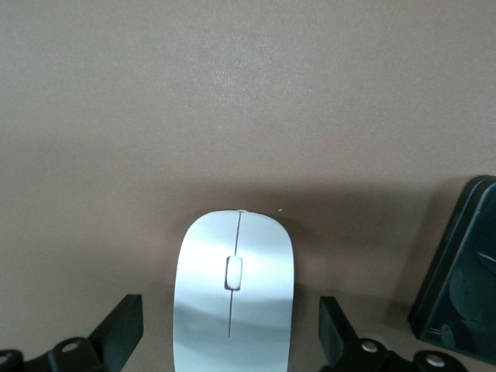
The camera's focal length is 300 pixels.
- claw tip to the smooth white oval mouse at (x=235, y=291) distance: 2.4 cm.
